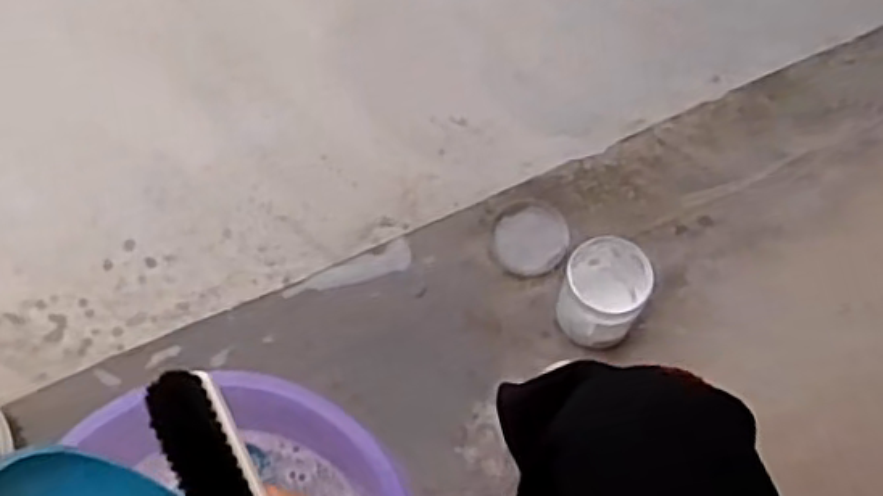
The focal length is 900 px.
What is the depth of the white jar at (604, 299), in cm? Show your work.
Opposite edges: (603, 235), (603, 348)
Real size: about 11.4 cm
Size in pixels = 348 - 235 = 113 px
Distance from the camera = focal length * real size / size in pixels = 900 * 11.4 / 113 = 90.8 cm
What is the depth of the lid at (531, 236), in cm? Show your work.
Opposite edges: (492, 240), (570, 240)
Real size: about 8.5 cm
Size in pixels = 570 - 492 = 78 px
Distance from the camera = focal length * real size / size in pixels = 900 * 8.5 / 78 = 98.1 cm
